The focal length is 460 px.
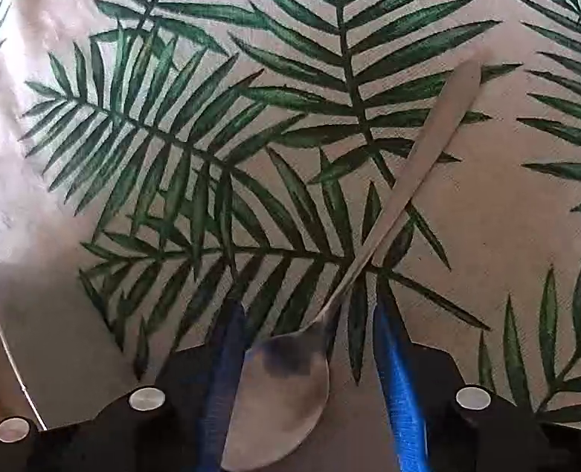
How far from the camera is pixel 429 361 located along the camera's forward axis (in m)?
0.094

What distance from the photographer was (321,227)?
136 millimetres

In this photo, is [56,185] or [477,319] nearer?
[477,319]

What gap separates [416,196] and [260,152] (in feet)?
0.164

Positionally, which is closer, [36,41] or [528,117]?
[528,117]

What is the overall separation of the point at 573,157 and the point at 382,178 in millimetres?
66

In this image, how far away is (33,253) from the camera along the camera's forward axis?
5.79 inches

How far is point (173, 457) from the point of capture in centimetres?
7.1

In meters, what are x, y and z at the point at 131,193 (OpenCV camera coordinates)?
(-0.053, -0.013, 0.145)

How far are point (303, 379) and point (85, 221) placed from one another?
89 mm

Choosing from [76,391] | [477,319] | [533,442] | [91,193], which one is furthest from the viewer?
[91,193]

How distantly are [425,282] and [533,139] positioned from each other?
0.193ft

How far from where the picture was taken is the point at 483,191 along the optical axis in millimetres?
131

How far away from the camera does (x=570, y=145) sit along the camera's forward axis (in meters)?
0.128

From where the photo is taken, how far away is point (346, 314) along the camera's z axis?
131 millimetres

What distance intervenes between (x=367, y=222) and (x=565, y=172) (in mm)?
68

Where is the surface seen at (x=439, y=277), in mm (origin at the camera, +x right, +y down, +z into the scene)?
(43, 13, 129)

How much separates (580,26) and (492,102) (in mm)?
55

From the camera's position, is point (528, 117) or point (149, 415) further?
point (528, 117)

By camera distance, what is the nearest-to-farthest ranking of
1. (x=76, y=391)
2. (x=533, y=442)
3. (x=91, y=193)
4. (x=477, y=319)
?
(x=533, y=442) → (x=76, y=391) → (x=477, y=319) → (x=91, y=193)

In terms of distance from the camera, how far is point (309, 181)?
13.8 centimetres

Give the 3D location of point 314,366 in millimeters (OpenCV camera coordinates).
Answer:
(7, 38, 130)

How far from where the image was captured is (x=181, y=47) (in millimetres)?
148
